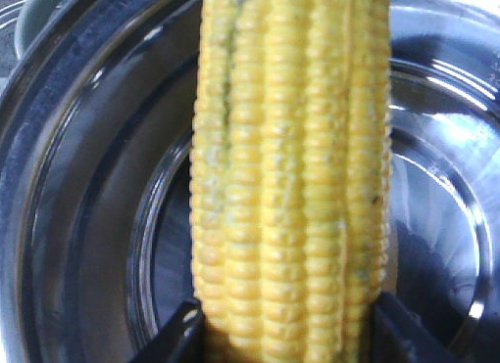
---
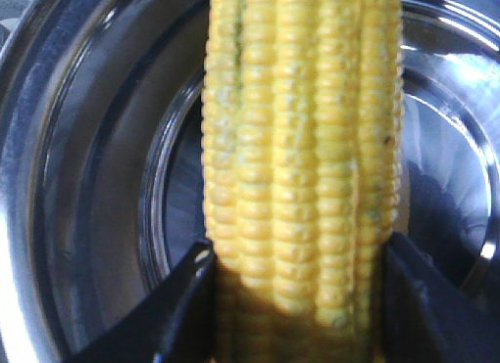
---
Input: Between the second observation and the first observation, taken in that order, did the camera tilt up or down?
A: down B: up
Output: B
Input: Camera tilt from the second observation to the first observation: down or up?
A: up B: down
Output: A
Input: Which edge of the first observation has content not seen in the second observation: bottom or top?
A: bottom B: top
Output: B
